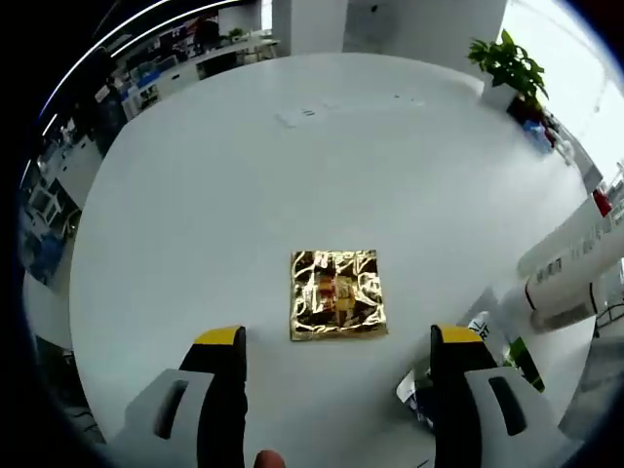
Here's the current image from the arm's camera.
**Question:** Between point (483, 206) and point (182, 289), what's closest to the camera?
1) point (483, 206)
2) point (182, 289)
**Answer:** 2)

**Question:** How far is point (267, 73) from me, looking through this camera?
1) 15.5 inches
2) 59.9 inches
3) 117.8 inches
4) 30.5 inches
**Answer:** 1)

**Question:** Which is the more faraway one, point (412, 292) or point (331, 204)?
1) point (331, 204)
2) point (412, 292)
**Answer:** 1)

**Question:** Find the distance between point (266, 185) and the camera.
1) 15.7 inches
2) 7.2 inches
3) 34.4 inches
4) 75.4 inches
**Answer:** 2)

**Question:** Distance of point (380, 89) relative to point (266, 185)?
1) 13.9 inches
2) 9.5 inches
**Answer:** 1)

**Question:** How much distance lies between point (267, 73) and point (412, 292), point to point?
1) 16.0 inches
2) 23.1 inches
3) 11.1 inches
**Answer:** 2)

**Question:** I need to know if point (380, 89) is closer than 10 inches to the camera.
1) No
2) Yes
**Answer:** 1)

**Question:** Please compute the straight-line distance between point (182, 289) and point (483, 206).
1) 20.3 inches
2) 12.1 inches
**Answer:** 2)

